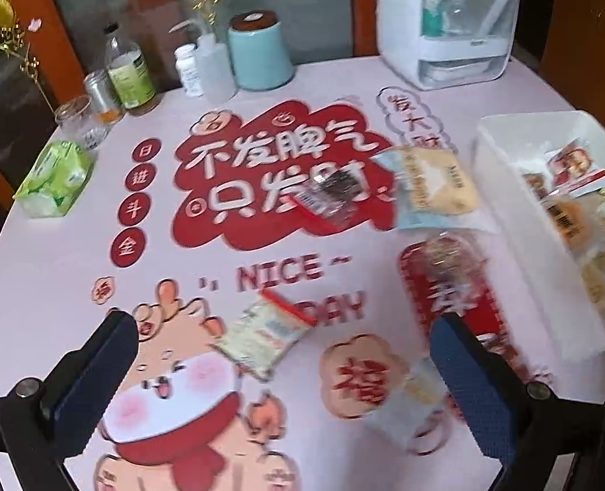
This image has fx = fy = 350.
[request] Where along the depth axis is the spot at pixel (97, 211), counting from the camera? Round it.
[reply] 46 cm
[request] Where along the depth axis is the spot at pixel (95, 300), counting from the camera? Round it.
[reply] 38 cm
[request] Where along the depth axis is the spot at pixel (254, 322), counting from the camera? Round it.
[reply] 34 cm
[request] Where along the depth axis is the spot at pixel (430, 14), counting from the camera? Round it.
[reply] 47 cm
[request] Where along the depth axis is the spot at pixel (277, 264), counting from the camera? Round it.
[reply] 39 cm
